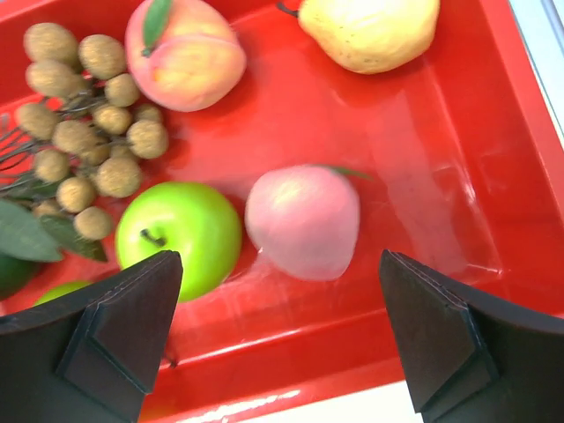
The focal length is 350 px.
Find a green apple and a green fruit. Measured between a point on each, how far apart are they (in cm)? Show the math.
Green apple: pixel (185, 218), depth ~ 20.5 cm
Green fruit: pixel (16, 272), depth ~ 24.9 cm
Difference in the image plane ~ 14.2 cm
Depth difference = 24.9 - 20.5 = 4.4 cm
Total distance = sqrt(difference in the image plane**2 + depth difference**2) = sqrt(14.2**2 + 4.4**2) = 14.9 cm
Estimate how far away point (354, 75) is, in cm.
26.3
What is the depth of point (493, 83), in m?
0.202
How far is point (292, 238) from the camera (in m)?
0.211
